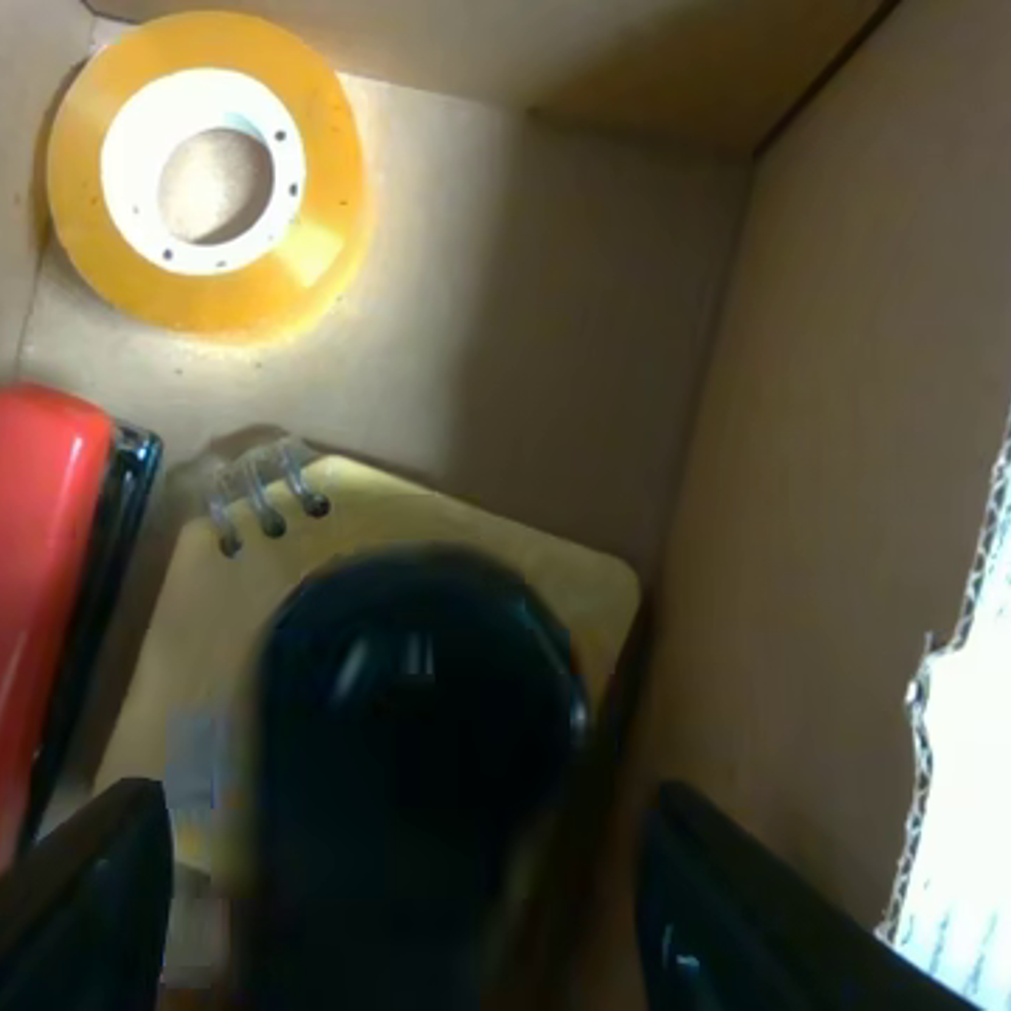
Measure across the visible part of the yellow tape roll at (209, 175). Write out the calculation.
True size ~ 5.5 cm
Edge pixels: (49, 175), (363, 175)
Size in the image = 363 - 49 = 314 px
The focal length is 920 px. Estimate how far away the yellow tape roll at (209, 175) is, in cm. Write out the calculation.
Depth = focal length * true size / size in the image = 920 * 5.5 / 314 = 16.1 cm
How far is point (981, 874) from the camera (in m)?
0.168
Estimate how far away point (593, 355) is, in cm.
16.9
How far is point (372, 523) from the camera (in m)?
0.162
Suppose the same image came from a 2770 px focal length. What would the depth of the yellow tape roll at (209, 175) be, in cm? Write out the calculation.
Depth = focal length * true size / size in the image = 2770 * 5.5 / 314 = 48.5 cm
